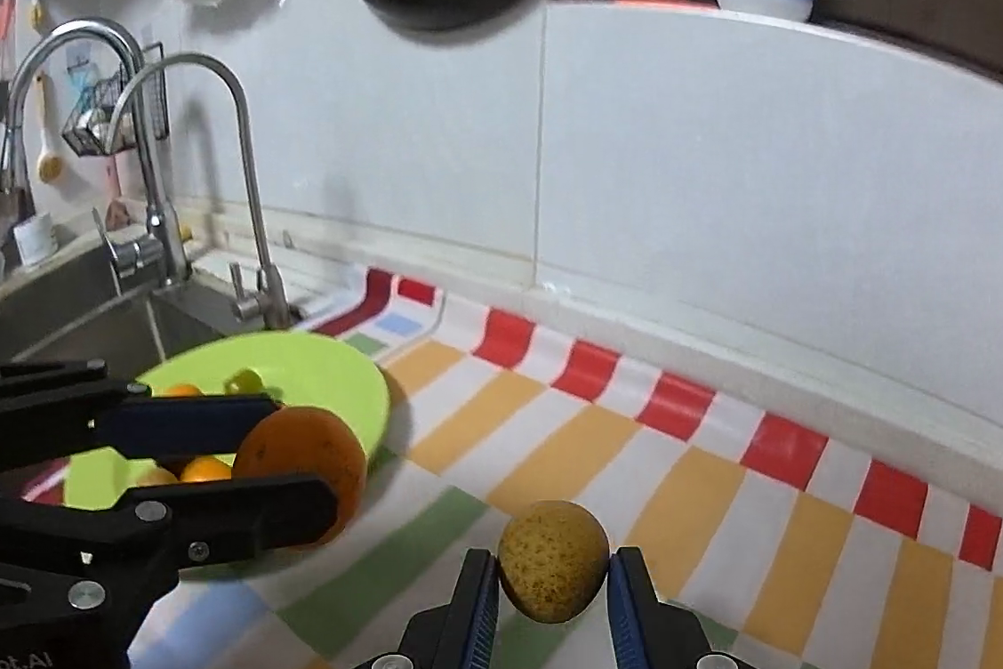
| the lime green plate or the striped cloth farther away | lime green plate |
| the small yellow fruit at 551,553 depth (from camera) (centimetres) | 11 |
